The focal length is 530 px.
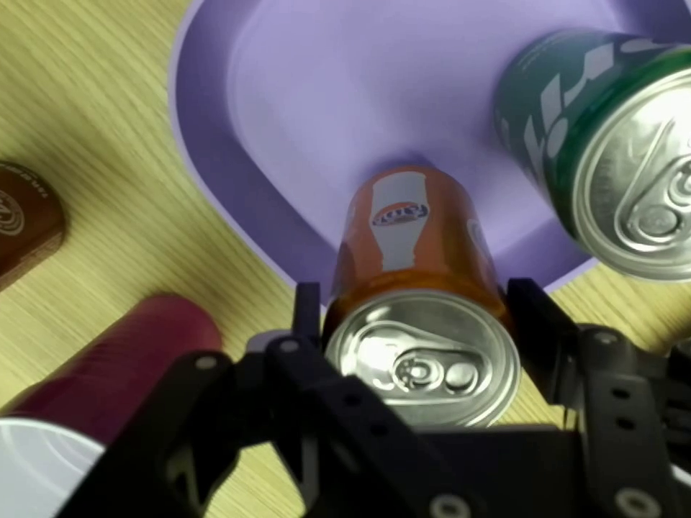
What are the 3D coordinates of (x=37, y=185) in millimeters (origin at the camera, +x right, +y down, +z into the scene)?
(-153, -36, 254)

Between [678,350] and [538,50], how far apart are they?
12.0cm

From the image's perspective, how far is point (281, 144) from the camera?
0.242 metres

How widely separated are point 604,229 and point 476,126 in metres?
0.107

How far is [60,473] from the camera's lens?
239 millimetres

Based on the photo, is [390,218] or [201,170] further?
[201,170]

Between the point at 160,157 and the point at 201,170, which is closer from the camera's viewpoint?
the point at 201,170

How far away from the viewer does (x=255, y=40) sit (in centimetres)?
22.4

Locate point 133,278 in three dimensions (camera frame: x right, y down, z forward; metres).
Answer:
(-0.117, 0.011, 0.285)

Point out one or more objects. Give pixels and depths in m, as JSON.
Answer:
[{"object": "clamped orange can", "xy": [418, 288], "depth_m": 0.138}]

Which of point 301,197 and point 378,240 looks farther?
point 301,197

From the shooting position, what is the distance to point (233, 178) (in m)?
0.237

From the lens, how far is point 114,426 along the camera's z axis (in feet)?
0.611

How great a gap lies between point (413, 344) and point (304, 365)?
0.136 feet

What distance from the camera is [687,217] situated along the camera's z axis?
0.434ft

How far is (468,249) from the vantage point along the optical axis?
6.31 inches

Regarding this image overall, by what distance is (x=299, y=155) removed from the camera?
24.4 cm

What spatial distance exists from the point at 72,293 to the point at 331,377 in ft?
0.798
